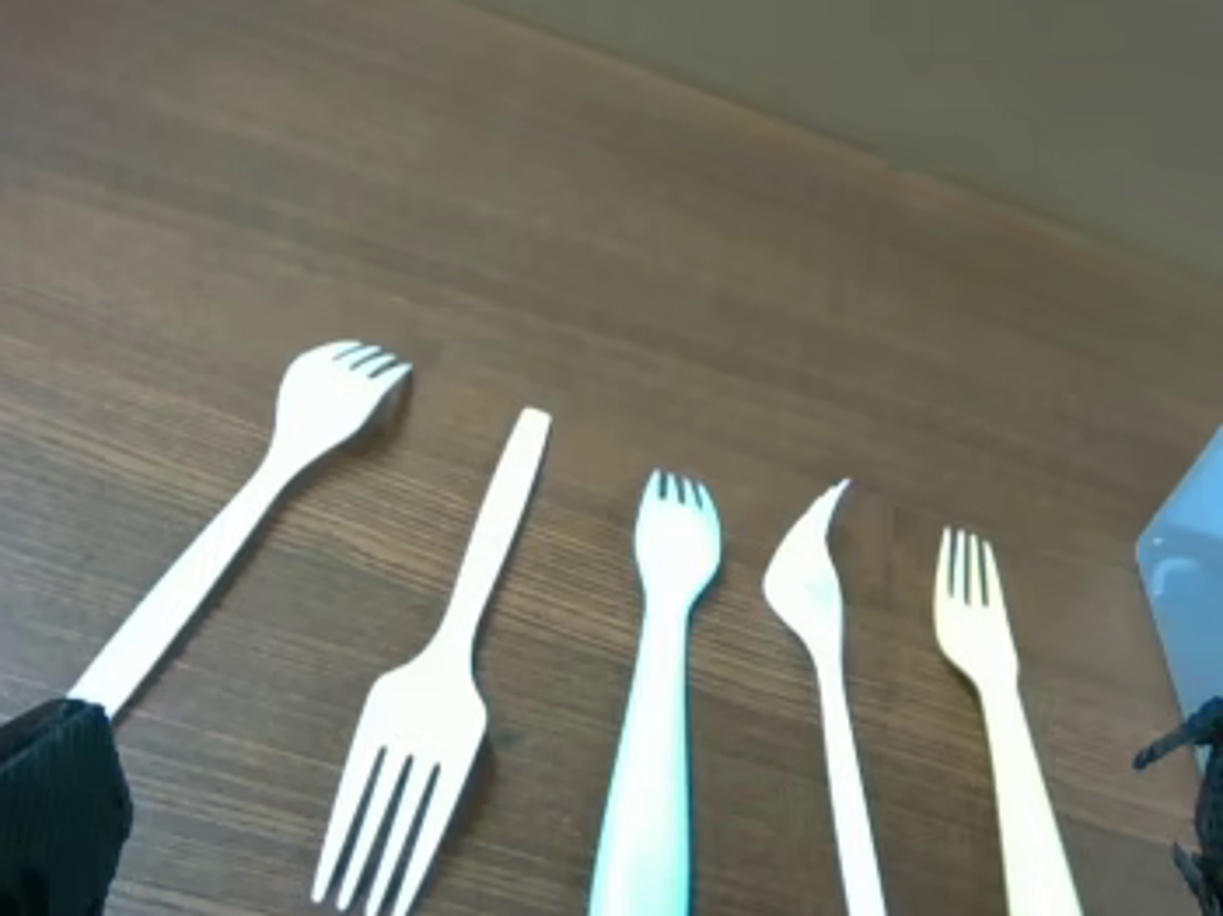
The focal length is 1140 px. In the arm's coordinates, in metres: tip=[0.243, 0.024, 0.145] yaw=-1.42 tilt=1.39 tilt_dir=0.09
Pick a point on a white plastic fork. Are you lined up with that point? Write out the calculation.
White plastic fork: pixel (969, 599)
Going straight down, the gripper lands: below the image
Gap right in the image: about 0.152 m
Gap up in the image: about 0.185 m
Image right, in the arm's axes = (cos(yaw), sin(yaw)) = (cos(-1.42), sin(-1.42)) = (0.150, -0.989)
Image up, in the arm's axes = (-sin(yaw), cos(yaw)) = (0.989, 0.150)
Move = gap right * image right + gap up * image up = 0.152 * (0.150, -0.989) + 0.185 * (0.989, 0.150) = (0.206, -0.123) m
Target = tip + move = (0.243, 0.024) + (0.206, -0.123) = (0.449, -0.099) m
Length of the move = sqrt(0.206^2 + (-0.123)^2) = 0.240 m
Lined up (within 0.02 m)? 0.240 >= 0.02, so no
